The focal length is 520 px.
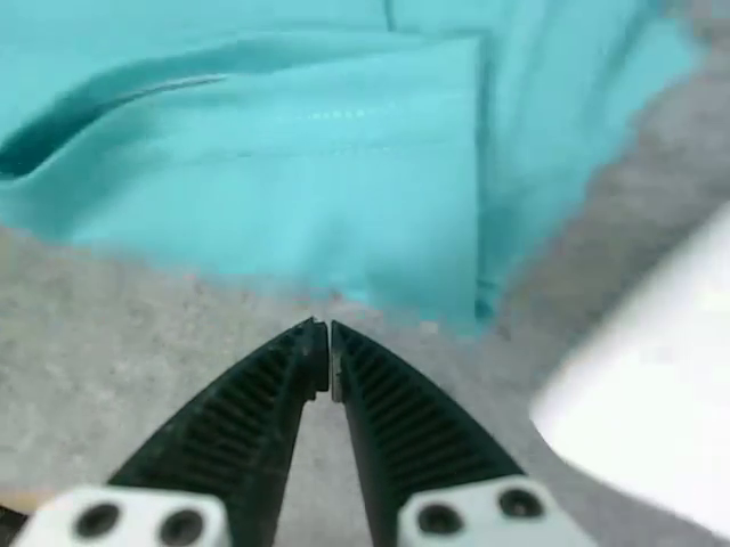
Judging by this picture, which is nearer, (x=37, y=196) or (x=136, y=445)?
(x=37, y=196)

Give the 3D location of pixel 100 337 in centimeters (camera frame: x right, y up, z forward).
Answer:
(-8.7, -2.4, 17.5)

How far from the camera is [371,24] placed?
116mm

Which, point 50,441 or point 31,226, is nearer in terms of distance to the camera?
point 31,226

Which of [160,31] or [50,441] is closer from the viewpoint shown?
[160,31]

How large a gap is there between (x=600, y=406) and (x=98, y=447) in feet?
0.608

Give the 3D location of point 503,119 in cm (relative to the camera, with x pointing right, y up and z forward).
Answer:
(3.5, 3.6, 12.4)

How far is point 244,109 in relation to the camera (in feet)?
0.425

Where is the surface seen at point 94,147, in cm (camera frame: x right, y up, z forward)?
(-7.0, 3.2, 13.8)

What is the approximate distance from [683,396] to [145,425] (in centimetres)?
18.0

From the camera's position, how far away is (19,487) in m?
0.229

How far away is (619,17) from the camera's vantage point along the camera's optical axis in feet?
0.364

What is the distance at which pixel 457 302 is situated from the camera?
15.4 centimetres

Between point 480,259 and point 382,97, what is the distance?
2.06 inches

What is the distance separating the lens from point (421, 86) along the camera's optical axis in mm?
122

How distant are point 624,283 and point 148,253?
0.452 ft

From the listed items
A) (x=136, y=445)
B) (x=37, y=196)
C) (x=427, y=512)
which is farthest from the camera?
(x=136, y=445)

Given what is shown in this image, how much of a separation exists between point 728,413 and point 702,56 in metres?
0.093

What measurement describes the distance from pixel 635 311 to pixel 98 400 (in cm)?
18.2

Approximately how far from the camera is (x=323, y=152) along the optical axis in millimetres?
133

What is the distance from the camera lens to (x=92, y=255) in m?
0.157

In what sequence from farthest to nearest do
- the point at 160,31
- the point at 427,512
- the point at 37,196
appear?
1. the point at 37,196
2. the point at 160,31
3. the point at 427,512

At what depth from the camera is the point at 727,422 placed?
0.463 feet
